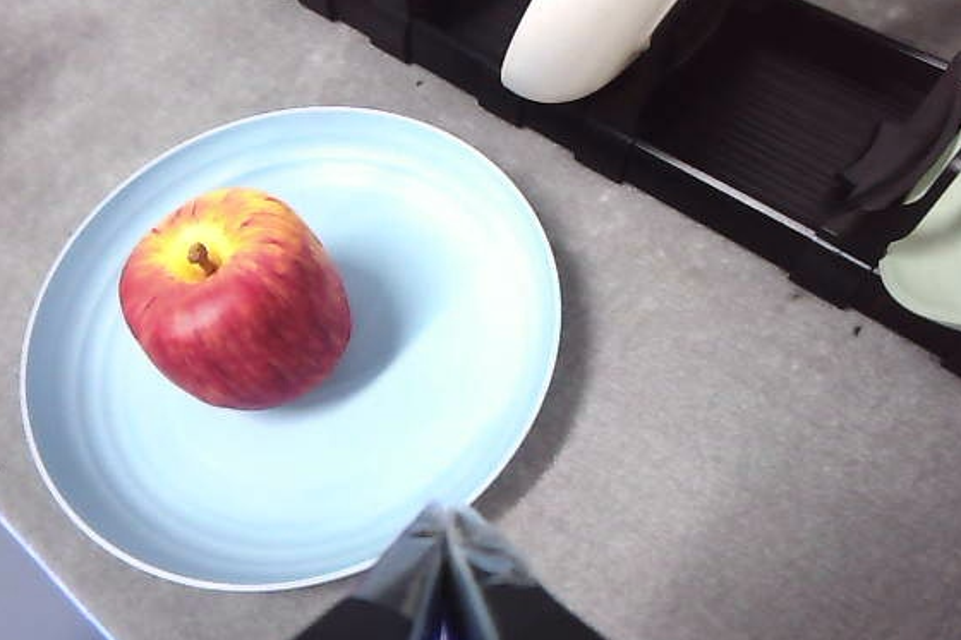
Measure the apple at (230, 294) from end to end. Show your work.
Real span ≈ 7.4 cm
Edges: (173, 213), (301, 393)
Span in pixels = √((301 - 173)² + (393 - 213)²) = 221 px
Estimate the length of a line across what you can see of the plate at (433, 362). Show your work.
Real span ≈ 20.0 cm
Edges: (53, 493), (525, 198)
Span in pixels = √((525 - 53)² + (493 - 198)²) = 557 px
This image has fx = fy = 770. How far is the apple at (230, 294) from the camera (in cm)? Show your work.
Depth = focal length × real span / span in pixels = 770 × 7.4 / 221 = 25.8 cm
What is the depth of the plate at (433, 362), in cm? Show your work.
Depth = focal length × real span / span in pixels = 770 × 20.0 / 557 = 27.6 cm
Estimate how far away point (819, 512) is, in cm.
26.1
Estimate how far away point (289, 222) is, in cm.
25.2
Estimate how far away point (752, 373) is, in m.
0.285
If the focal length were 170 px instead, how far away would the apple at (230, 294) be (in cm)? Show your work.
Depth = focal length × real span / span in pixels = 170 × 7.4 / 221 = 5.7 cm
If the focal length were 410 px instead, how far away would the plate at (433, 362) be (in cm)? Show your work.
Depth = focal length × real span / span in pixels = 410 × 20.0 / 557 = 14.7 cm
